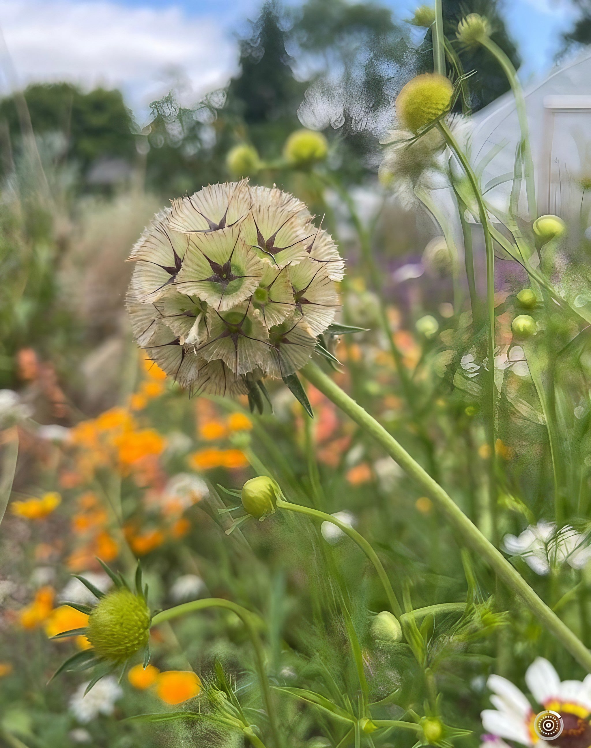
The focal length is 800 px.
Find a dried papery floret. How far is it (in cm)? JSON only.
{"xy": [211, 208], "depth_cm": 20.1}
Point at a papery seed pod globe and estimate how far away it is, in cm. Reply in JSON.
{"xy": [233, 287], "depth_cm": 19.3}
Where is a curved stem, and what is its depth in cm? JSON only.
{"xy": [355, 539], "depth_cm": 19.7}
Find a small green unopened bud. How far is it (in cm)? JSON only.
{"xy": [119, 625], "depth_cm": 21.8}
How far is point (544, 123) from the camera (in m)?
0.252
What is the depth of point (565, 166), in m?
0.243
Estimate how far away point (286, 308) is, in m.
0.192
